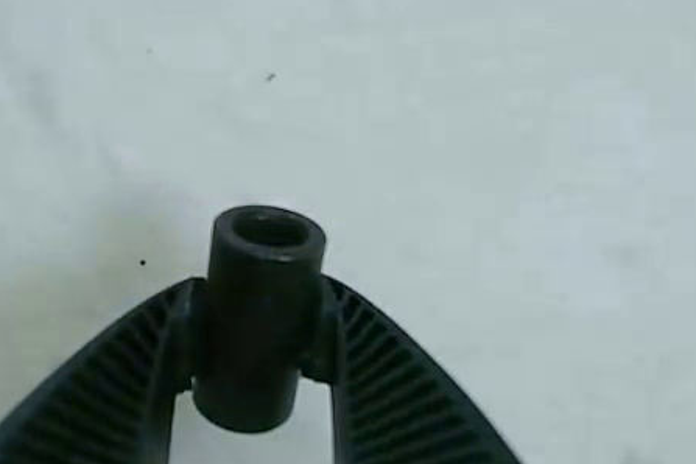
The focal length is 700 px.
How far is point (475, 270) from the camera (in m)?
0.161
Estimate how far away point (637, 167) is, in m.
0.162
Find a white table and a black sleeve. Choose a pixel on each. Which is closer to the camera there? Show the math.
White table: at (474, 33), depth ≈ 16.1 cm
Black sleeve: at (260, 319), depth ≈ 11.7 cm
Compare the depths: 11.7 < 16.1
Closer to the camera: black sleeve
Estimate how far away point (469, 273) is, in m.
0.161
